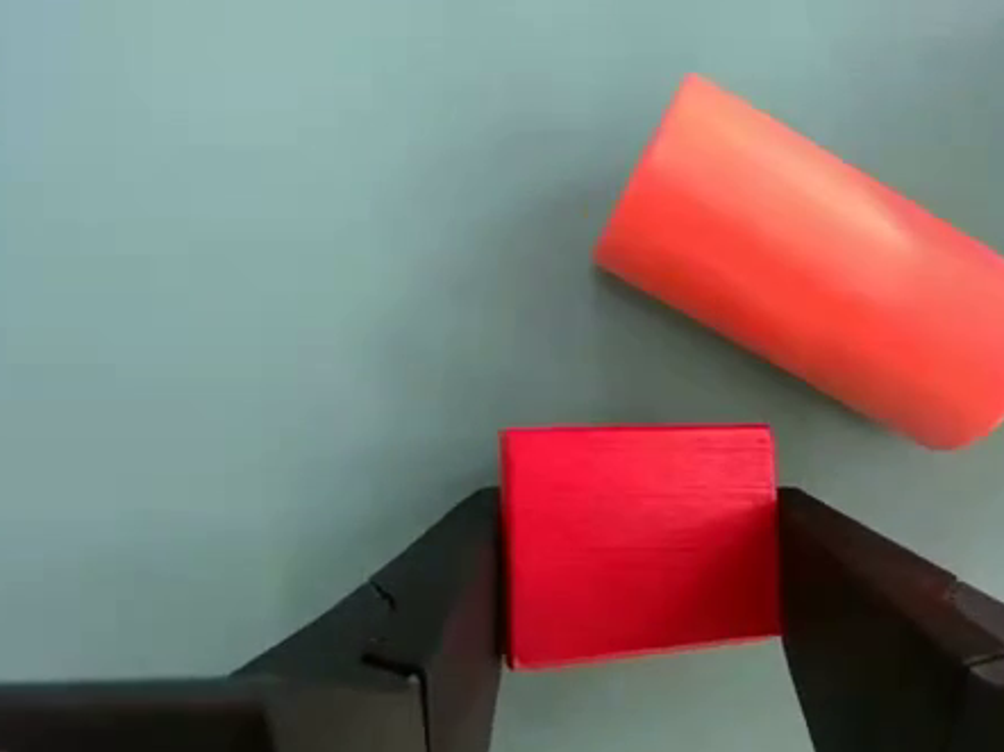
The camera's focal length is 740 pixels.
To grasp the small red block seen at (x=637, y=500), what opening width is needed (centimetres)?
3.6
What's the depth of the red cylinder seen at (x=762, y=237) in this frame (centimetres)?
9.6
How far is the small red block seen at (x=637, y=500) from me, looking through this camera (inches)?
3.8
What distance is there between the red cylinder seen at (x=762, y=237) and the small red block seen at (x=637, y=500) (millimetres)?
38
